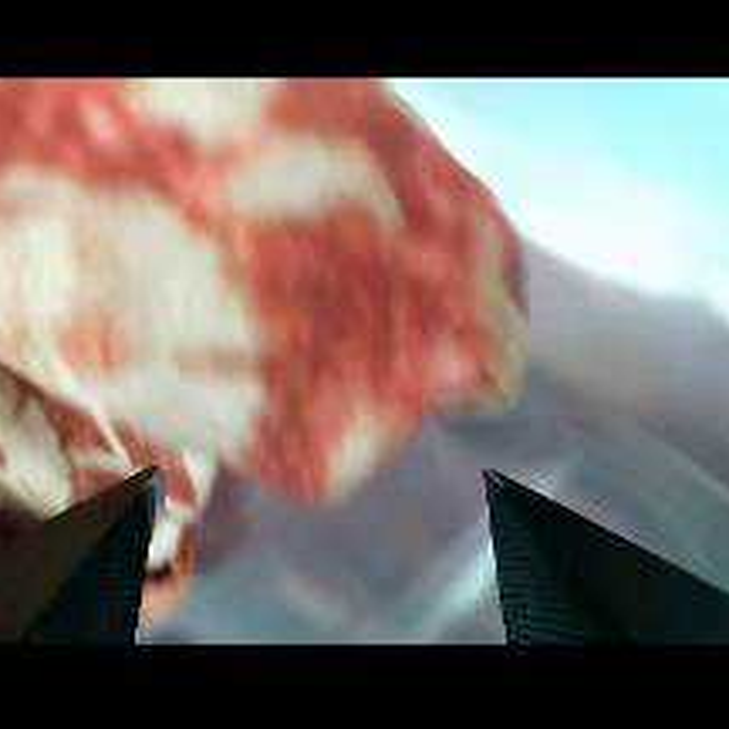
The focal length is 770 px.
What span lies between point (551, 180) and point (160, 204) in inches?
3.57

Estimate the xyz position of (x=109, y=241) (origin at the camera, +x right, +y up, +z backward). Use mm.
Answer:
(-63, 30, -189)

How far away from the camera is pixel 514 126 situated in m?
0.154

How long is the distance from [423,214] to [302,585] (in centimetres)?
10.9

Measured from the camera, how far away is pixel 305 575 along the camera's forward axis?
213 millimetres

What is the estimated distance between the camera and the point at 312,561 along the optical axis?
210 mm

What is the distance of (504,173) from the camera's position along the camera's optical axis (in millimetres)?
158

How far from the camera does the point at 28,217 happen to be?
7.64 inches

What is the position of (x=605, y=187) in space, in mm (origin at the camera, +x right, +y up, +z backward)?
(44, 33, -148)

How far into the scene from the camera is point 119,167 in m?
0.187

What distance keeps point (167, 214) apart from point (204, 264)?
15 millimetres

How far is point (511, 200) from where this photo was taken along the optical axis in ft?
0.520

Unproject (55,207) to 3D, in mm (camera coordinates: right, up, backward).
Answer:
(-77, 39, -192)

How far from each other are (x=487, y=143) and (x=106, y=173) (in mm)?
92

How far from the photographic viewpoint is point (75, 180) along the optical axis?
189mm

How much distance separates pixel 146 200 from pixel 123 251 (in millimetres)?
14

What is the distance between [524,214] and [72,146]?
0.363 feet

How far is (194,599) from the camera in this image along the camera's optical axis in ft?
0.794
